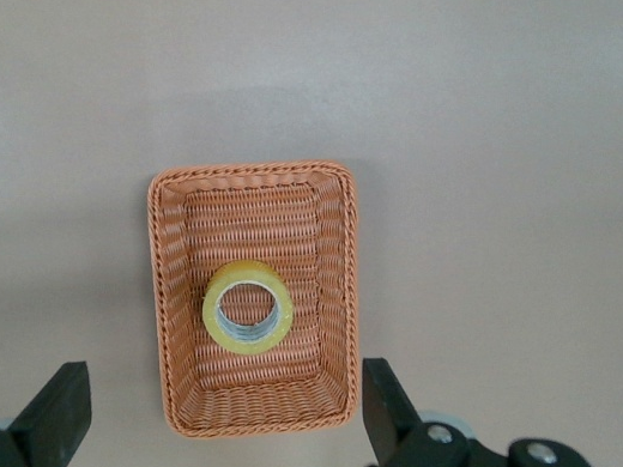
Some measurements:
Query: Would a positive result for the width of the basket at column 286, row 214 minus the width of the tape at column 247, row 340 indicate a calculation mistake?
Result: no
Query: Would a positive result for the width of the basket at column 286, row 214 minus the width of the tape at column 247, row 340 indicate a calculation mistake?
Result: no
